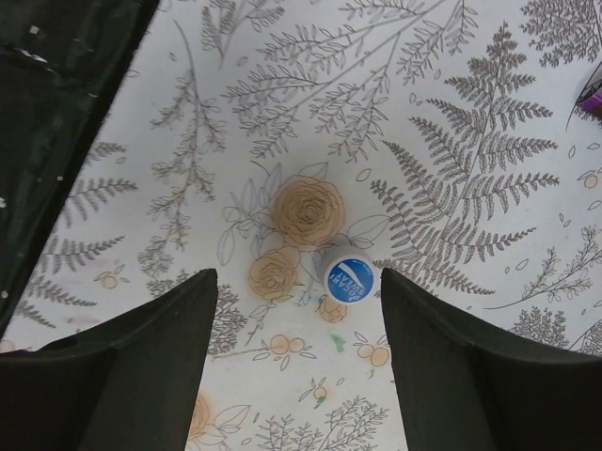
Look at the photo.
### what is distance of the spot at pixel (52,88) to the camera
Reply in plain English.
The camera is separated from the spot at pixel (52,88) by 7.2 in.

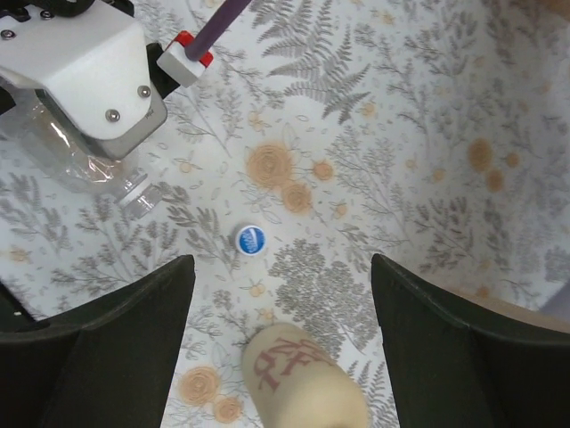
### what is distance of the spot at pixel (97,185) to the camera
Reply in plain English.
The camera is separated from the spot at pixel (97,185) by 11.2 in.

